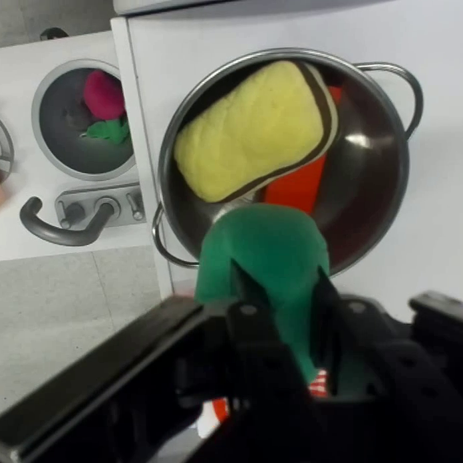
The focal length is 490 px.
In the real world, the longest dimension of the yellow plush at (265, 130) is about 83 millimetres.
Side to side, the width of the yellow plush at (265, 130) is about 47 millimetres.
